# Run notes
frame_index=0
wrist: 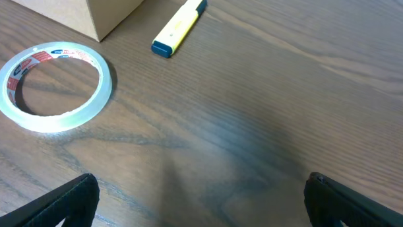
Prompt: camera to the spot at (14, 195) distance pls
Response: 15.6 centimetres

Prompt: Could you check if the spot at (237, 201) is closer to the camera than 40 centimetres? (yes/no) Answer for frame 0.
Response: yes

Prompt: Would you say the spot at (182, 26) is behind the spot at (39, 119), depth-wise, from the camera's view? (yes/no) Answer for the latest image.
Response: yes

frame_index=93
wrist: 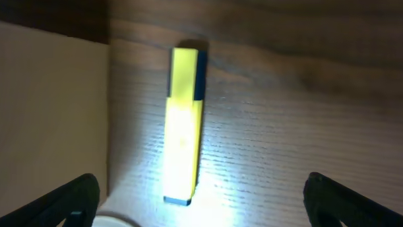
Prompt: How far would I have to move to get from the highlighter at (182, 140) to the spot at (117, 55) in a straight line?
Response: 7.9 centimetres

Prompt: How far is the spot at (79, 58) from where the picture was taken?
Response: 13.1 centimetres

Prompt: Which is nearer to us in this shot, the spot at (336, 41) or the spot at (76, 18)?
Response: the spot at (336, 41)

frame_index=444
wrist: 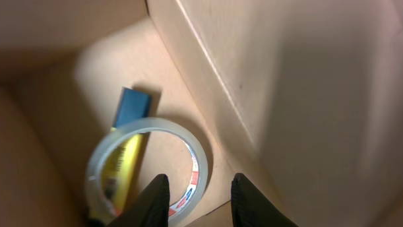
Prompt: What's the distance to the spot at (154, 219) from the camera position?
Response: 6.8 centimetres

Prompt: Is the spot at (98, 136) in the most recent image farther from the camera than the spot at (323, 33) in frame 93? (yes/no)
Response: yes

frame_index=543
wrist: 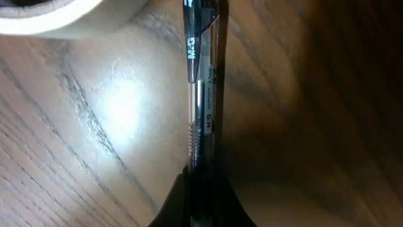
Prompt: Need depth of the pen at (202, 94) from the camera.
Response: 7.9 centimetres

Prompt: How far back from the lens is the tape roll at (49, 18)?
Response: 6.0 centimetres

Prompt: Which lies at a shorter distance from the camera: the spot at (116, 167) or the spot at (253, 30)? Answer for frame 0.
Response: the spot at (116, 167)

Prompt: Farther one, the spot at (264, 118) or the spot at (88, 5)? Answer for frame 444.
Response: the spot at (88, 5)

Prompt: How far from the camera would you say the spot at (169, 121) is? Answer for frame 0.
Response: 20.5 centimetres

